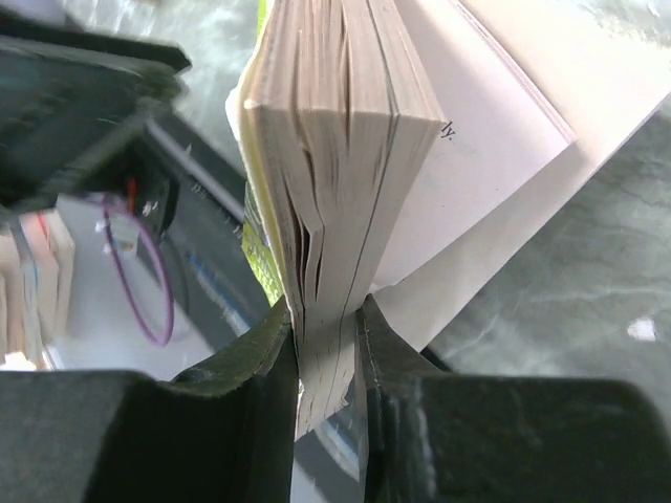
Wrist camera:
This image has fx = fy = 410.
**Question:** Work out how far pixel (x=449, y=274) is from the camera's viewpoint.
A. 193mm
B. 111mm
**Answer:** A.

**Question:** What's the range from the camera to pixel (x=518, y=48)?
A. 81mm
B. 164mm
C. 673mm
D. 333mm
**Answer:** B.

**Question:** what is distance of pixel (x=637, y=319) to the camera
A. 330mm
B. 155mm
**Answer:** B.

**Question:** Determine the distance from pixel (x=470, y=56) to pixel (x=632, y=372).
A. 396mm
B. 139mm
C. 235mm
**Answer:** B.

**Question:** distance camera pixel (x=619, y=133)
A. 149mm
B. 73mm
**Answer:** A.

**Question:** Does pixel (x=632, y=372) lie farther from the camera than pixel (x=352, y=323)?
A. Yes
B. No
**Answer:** A.

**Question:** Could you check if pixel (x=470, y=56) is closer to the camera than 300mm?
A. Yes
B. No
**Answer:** A.

